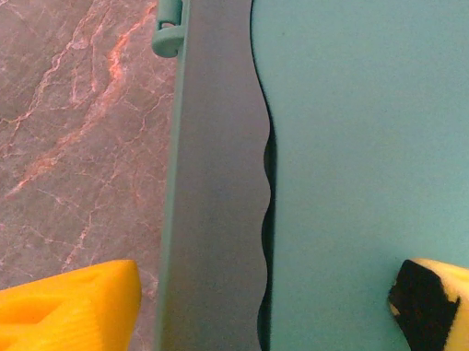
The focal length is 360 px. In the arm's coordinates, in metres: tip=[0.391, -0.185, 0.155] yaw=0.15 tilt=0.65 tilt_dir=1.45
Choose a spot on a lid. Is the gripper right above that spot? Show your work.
Lid: pixel (408, 105)
Going straight down, the gripper lands at: (270, 276)
Error right in the picture ≈ 0.036 m
Error up in the picture ≈ 0.044 m
Picture right, in the arm's axes = (cos(yaw), sin(yaw)) = (cos(0.15), sin(0.15)) = (0.989, 0.149)
Picture up, in the arm's axes = (-sin(yaw), cos(yaw)) = (-0.149, 0.989)
Move = error right × picture right + error up × picture up = 0.036 × (0.989, 0.149) + 0.044 × (-0.149, 0.989) = (0.029, 0.049) m
New position = tip + move = (0.391, -0.185) + (0.029, 0.049) = (0.420, -0.136) m
Distance to move = √(0.029² + 0.049²) = 0.057 m
Lined up (within 0.02 m)? 0.057 ≥ 0.02, so no
